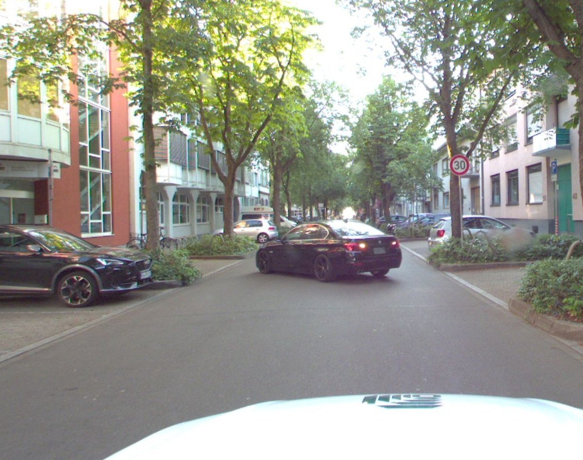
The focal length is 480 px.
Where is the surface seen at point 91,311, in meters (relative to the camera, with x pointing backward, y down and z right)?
(-9.66, 1.42, -3.41)

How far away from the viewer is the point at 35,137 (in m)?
16.7

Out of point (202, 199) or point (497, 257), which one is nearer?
point (497, 257)

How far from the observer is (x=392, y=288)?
9.93 metres

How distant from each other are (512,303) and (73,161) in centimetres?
1894

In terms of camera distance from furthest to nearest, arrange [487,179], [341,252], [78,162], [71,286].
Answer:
[487,179] > [78,162] > [341,252] > [71,286]

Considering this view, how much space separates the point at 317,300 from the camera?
28.7 feet

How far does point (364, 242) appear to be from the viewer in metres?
11.0

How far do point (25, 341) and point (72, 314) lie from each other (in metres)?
1.90

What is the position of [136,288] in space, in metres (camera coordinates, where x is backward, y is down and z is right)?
(-10.49, 1.13, -2.90)

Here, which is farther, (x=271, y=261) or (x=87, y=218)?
(x=87, y=218)

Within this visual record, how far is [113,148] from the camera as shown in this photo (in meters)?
24.7

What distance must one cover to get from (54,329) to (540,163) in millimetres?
20500

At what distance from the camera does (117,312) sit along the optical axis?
30.4 ft

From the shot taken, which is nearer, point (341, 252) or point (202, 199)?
point (341, 252)

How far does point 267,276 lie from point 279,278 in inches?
31.4

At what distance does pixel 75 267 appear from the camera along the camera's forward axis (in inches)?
392

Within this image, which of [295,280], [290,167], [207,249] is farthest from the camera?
[290,167]

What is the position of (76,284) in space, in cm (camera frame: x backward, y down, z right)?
(-1014, 99, -383)

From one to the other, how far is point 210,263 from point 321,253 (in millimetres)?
7261

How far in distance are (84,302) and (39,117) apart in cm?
921

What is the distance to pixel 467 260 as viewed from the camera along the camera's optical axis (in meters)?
12.8

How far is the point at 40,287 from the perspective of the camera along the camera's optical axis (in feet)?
33.3
